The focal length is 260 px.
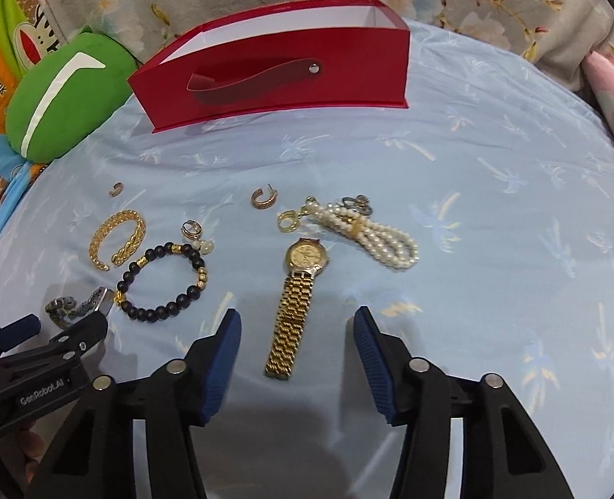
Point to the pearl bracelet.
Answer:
[366, 231]

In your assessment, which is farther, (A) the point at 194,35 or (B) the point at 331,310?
(A) the point at 194,35

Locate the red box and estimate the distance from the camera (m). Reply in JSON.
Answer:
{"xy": [280, 64], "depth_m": 0.211}

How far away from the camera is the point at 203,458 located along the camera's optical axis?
0.301 feet

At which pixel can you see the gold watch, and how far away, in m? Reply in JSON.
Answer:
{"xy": [297, 300], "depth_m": 0.134}

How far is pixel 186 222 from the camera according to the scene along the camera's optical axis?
0.172 metres

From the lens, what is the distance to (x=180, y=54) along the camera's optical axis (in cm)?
31.0

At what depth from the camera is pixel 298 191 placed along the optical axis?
18.5cm

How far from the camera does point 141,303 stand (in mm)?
145

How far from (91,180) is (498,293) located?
1.410 ft

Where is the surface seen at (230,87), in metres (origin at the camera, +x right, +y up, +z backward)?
(-0.072, 0.154, -0.211)

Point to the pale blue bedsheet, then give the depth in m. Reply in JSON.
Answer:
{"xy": [490, 227], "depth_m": 0.149}

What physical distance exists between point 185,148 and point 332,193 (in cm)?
17.5

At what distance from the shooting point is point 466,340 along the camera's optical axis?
0.370ft

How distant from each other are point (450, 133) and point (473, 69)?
23.4cm

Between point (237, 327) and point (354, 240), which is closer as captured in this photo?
point (237, 327)

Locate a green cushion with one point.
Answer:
(61,98)

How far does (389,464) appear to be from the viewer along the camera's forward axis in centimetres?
8.5

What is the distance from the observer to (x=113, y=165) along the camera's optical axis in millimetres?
261

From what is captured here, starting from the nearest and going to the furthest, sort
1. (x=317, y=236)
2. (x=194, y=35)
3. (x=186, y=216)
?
(x=317, y=236) < (x=186, y=216) < (x=194, y=35)

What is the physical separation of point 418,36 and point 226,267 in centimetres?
49.0

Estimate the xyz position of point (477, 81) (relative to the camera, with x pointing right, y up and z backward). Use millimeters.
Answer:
(267, 258, -286)
